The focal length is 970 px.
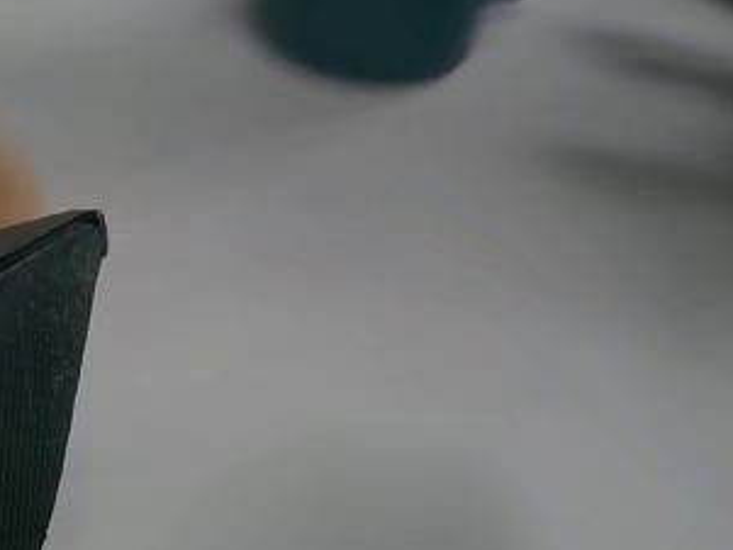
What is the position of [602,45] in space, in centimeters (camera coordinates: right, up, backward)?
(8.4, 8.2, -33.5)

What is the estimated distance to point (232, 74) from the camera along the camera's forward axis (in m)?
0.296

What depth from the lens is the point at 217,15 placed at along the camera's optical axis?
0.323m

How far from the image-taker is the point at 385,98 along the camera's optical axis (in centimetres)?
29.5

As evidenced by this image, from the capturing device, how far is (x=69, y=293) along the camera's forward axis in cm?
9.3

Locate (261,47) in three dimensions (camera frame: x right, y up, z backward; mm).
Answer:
(-35, 75, -311)

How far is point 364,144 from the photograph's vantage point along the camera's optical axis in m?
0.274

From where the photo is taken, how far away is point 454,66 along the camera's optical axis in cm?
31.1

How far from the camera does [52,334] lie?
0.287 feet

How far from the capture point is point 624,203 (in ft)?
0.869

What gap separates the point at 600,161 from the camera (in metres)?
0.280
